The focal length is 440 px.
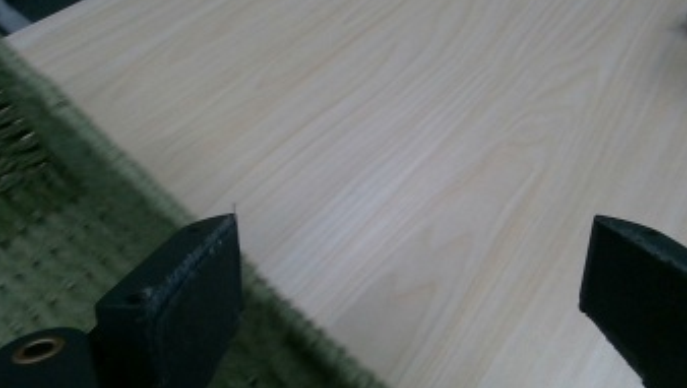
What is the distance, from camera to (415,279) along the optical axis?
0.245 meters

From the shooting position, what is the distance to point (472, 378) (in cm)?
21.5

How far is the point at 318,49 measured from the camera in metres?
0.351

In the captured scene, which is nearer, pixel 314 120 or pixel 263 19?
pixel 314 120

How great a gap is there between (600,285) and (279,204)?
208mm

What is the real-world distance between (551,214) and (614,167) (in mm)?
66

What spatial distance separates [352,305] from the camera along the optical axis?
9.33 inches

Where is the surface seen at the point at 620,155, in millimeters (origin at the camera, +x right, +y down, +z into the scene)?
(194, -27, 295)

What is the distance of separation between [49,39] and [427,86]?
289 millimetres

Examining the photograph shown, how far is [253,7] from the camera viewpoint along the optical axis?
38.2cm

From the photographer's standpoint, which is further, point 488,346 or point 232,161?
point 232,161

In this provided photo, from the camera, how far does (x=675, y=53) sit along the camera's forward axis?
14.05 inches

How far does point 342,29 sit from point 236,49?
3.39 inches

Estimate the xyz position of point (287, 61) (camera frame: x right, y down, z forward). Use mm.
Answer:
(-42, -100, 344)

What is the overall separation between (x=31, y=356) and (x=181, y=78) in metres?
0.299

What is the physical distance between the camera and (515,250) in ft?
0.836

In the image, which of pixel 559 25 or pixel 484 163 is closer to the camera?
pixel 484 163

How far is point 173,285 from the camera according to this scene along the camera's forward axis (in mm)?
70

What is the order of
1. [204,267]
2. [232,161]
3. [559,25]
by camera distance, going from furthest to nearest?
1. [559,25]
2. [232,161]
3. [204,267]

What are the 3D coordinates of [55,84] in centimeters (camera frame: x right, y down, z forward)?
(-20.3, -7.7, 32.8)

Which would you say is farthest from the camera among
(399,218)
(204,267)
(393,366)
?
(399,218)

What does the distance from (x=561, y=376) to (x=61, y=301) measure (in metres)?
0.261

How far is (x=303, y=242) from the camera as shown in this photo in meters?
0.258
